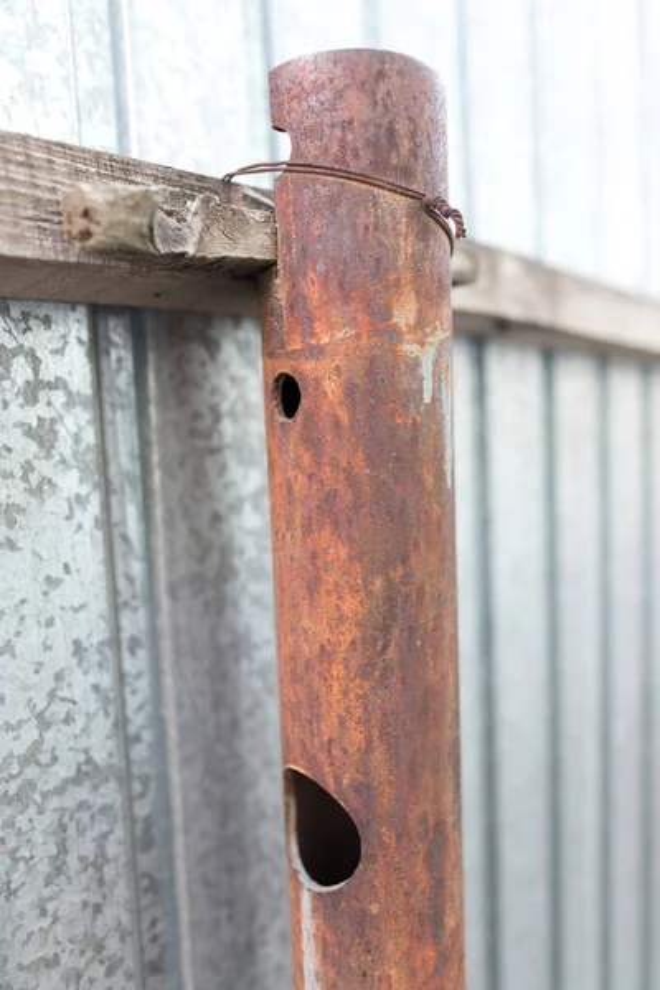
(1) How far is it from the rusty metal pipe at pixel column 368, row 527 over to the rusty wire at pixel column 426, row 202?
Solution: 12.8 cm
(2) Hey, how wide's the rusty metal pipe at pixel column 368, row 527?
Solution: 6.7 cm
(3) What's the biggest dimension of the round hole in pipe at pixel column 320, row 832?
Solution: 5.7 cm
